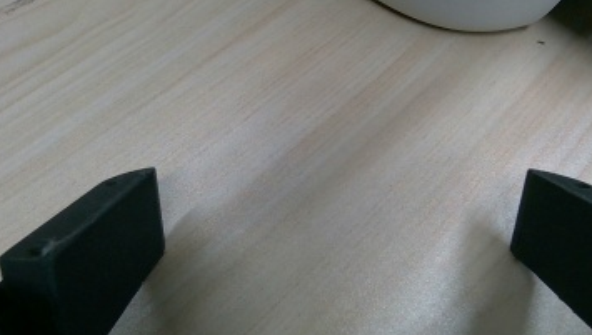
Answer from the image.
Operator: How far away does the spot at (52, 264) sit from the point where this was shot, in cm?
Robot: 6 centimetres.
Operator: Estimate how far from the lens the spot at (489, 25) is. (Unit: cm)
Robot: 12 centimetres.
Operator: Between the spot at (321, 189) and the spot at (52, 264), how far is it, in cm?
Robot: 7 centimetres.
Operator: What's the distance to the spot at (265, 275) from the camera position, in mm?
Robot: 96 millimetres.
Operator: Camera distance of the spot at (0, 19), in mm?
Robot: 139 millimetres.
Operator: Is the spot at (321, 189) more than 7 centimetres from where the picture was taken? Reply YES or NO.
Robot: YES.
